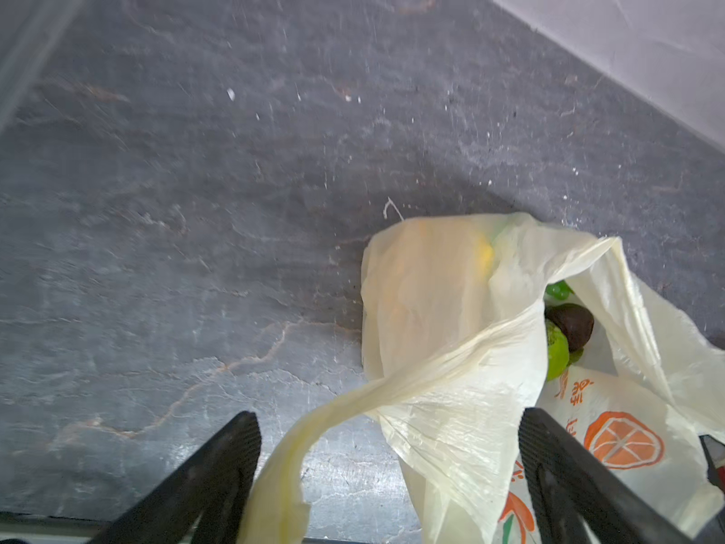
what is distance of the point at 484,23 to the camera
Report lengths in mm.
Somewhere near 444 millimetres.
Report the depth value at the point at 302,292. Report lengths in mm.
It's 329 millimetres away.
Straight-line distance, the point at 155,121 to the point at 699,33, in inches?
Straight line: 31.3 inches.
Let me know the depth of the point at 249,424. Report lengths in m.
Looks like 0.090 metres.
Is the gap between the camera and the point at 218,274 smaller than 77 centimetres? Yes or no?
yes
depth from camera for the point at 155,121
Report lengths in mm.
Somewhere near 319 millimetres.
